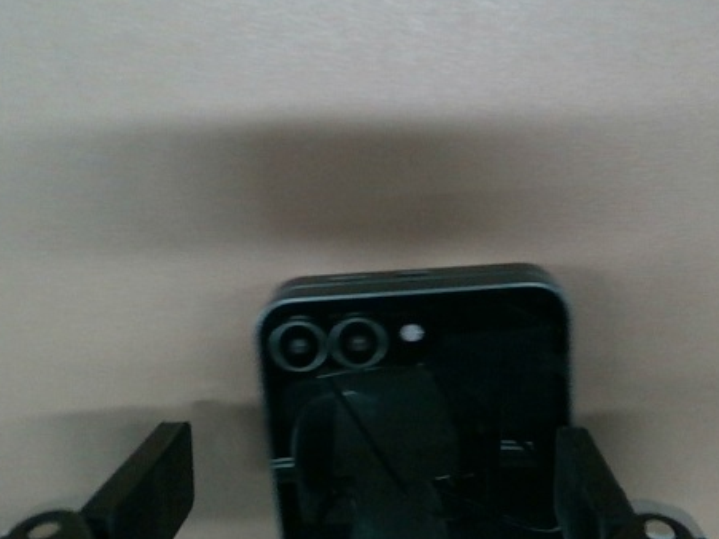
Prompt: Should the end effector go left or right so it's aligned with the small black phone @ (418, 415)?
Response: Right.

